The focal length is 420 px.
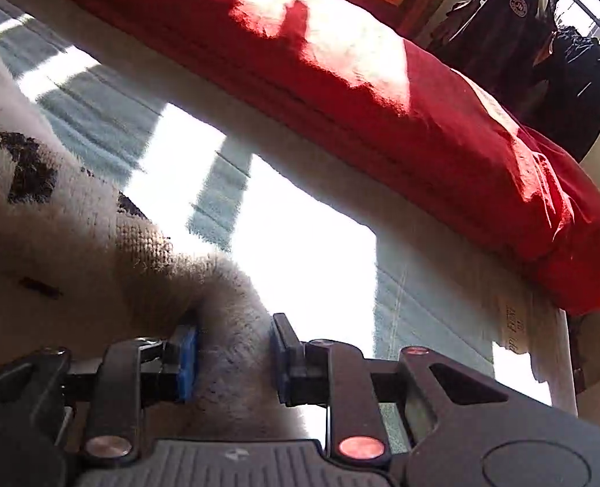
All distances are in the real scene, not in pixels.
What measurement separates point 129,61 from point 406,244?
1.563 feet

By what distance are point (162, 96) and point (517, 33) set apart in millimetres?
1145

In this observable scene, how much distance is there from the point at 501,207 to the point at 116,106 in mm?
595

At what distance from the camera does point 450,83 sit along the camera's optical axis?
32.19 inches

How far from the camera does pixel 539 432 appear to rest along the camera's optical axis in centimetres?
6.1

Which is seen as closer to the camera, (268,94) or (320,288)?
(320,288)

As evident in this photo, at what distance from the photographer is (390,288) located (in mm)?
509

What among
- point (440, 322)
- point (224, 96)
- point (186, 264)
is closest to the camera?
point (186, 264)

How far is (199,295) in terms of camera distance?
128mm

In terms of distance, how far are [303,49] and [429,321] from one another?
43.1cm

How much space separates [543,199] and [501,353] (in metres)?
0.28

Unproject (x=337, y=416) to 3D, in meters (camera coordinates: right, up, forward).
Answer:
(0.007, -0.029, 0.069)

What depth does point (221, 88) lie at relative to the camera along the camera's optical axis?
2.005ft

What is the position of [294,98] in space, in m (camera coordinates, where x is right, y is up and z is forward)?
(-0.005, 0.220, 0.624)

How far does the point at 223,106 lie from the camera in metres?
0.58

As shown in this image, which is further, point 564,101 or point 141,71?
point 564,101

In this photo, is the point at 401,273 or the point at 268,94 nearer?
the point at 401,273

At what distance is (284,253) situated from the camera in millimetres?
454

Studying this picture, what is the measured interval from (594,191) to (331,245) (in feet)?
2.10

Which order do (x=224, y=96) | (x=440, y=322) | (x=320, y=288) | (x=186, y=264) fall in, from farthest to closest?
1. (x=224, y=96)
2. (x=440, y=322)
3. (x=320, y=288)
4. (x=186, y=264)

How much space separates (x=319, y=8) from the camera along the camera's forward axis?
75.8 cm

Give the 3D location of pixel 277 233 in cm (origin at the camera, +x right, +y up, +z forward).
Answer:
(-2.5, 1.1, 46.8)

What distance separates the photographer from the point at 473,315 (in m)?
0.58
